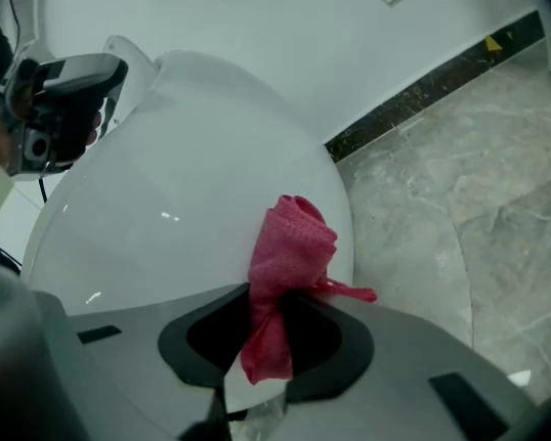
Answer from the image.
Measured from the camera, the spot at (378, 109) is 37 centimeters away.
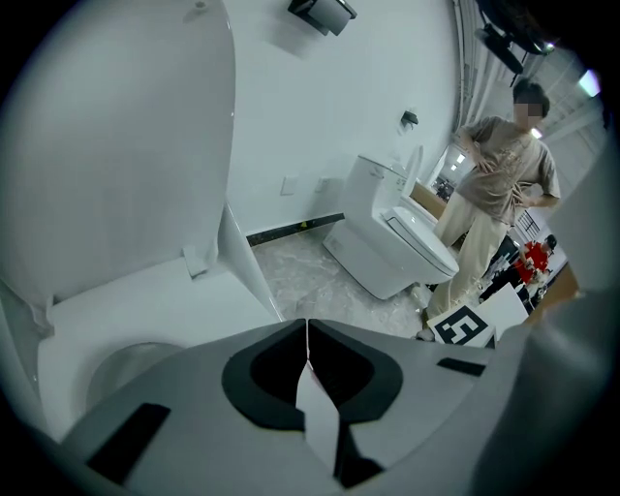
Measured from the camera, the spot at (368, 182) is 61 centimeters away.
